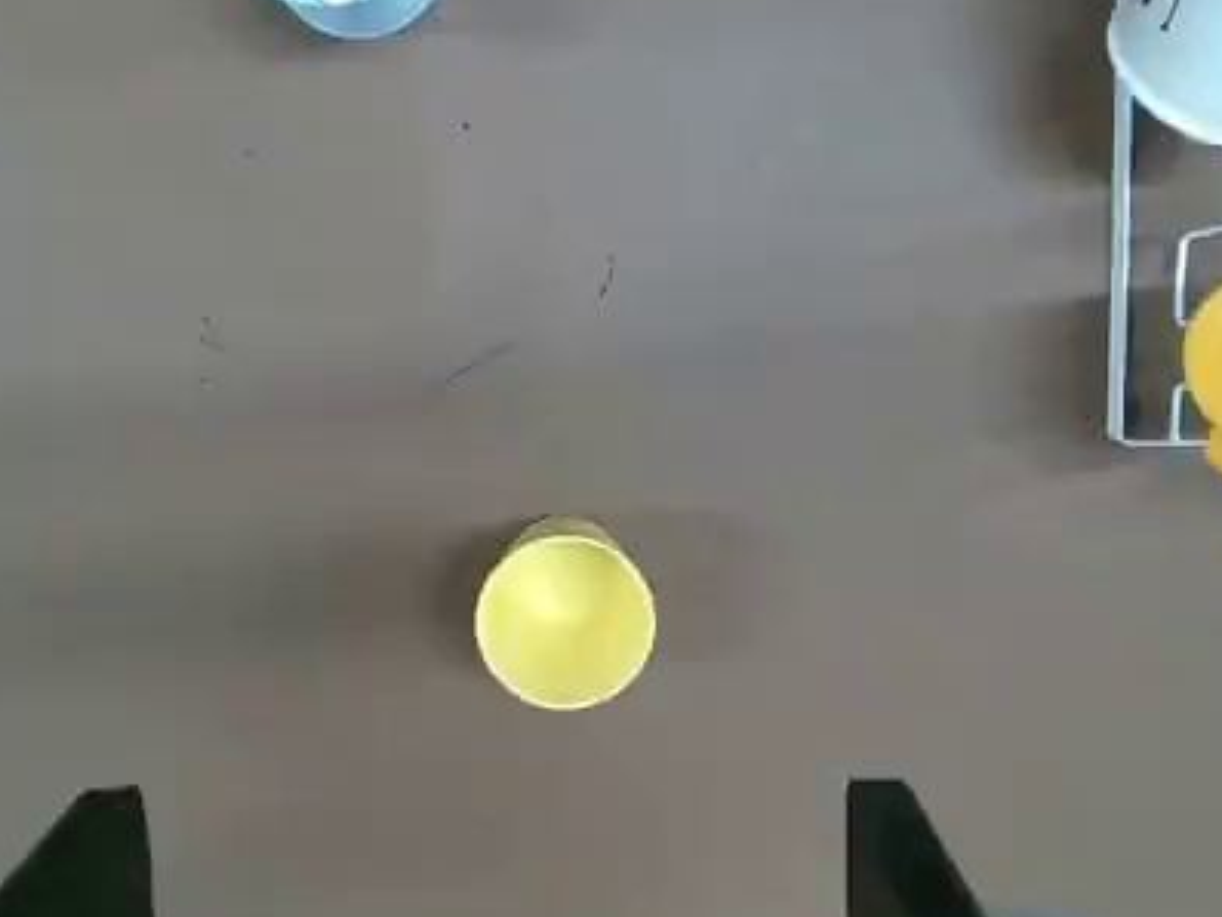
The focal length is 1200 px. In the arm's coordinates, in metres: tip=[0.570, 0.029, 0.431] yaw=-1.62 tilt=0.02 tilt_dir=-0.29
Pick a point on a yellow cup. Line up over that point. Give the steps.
Yellow cup: at (567, 613)
Going straight down, the gripper lands at: (554, 400)
Gap right in the picture ≈ 0.005 m
Gap up in the picture ≈ -0.090 m
Picture right, in the arm's axes = (cos(yaw), sin(yaw)) = (cos(-1.62), sin(-1.62)) = (-0.049, -0.999)
Picture up, in the arm's axes = (-sin(yaw), cos(yaw)) = (0.999, -0.049)
Move = gap right × picture right + gap up × picture up = 0.005 × (-0.049, -0.999) + (-0.090) × (0.999, -0.049) = (-0.090, -0.001) m
Goal = tip + move = (0.570, 0.029) + (-0.090, -0.001) = (0.480, 0.028) m
Length of the move = √((-0.090)² + (-0.001)²) = 0.090 m
Already lined up (within 0.02 m)? 0.090 ≥ 0.02, so no
